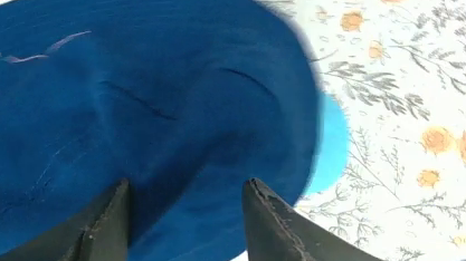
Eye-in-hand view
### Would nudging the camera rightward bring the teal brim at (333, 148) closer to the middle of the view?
yes

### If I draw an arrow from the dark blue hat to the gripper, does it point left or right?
right

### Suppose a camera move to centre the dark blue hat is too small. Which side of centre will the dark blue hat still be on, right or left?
left

